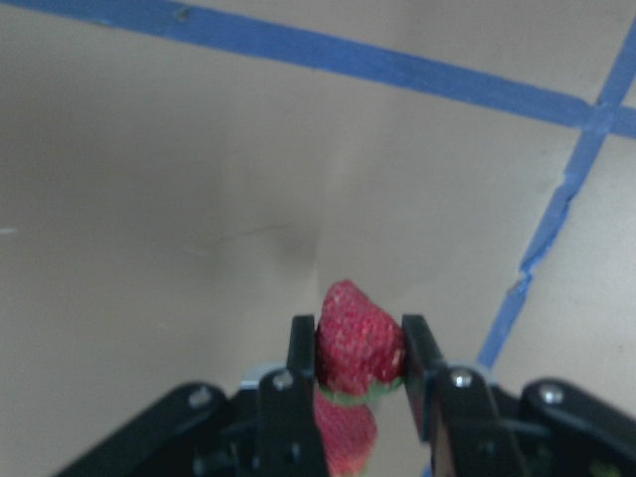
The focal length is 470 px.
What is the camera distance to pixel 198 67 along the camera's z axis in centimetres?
13.3

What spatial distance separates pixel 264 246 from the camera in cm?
16.3

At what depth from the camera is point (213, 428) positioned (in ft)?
0.337

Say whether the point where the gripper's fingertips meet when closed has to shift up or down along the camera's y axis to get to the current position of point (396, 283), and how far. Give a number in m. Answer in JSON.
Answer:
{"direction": "up", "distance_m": 0.021}

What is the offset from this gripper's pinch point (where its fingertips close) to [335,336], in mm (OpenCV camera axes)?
(-9, -9, -19)

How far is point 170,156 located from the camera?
0.144 meters

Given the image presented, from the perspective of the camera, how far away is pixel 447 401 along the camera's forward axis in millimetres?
105

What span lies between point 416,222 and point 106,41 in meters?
0.112

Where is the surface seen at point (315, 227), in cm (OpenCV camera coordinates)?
(-0.4, -0.4, 16.3)

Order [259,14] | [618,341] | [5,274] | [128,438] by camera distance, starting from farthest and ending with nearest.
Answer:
1. [618,341]
2. [5,274]
3. [259,14]
4. [128,438]

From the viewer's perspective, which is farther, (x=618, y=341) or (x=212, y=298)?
(x=618, y=341)

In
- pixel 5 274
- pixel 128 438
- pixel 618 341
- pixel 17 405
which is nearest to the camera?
pixel 128 438

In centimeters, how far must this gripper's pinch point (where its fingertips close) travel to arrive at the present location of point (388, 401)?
6.2

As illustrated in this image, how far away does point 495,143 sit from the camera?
0.516 ft

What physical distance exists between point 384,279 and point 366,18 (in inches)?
3.58

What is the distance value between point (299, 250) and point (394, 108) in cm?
5.8

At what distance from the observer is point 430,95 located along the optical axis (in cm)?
14.7

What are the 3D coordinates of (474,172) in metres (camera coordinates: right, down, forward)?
(0.051, -0.022, 0.161)

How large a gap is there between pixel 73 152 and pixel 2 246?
42 mm

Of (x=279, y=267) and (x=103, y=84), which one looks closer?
(x=103, y=84)

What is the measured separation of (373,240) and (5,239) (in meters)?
0.122

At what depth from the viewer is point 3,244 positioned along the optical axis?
15.0 centimetres

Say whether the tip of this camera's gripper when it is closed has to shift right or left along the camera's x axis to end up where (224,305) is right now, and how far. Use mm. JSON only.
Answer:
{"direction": "left", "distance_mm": 49}

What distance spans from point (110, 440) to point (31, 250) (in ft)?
0.287

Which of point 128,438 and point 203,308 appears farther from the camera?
point 203,308

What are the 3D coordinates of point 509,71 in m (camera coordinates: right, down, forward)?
(0.058, -0.052, 0.146)

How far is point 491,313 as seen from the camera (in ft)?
0.632
